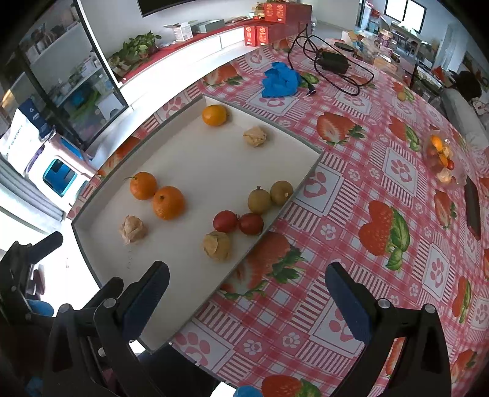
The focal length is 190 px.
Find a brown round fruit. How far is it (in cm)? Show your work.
Pixel: (250, 223)
Endpoints: (238, 223), (263, 223)
Apparent size = 263 - 238 = 25 px
Real size ≈ 2.5 cm
Distance from the camera = focal length × real size / apparent size = 190 × 2.5 / 25 = 19.0 cm
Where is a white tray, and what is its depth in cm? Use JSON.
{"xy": [209, 163], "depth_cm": 24.0}
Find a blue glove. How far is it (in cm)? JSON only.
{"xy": [282, 81], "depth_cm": 30.0}
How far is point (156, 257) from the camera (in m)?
0.194
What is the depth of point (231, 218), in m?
0.189
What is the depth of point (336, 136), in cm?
25.3
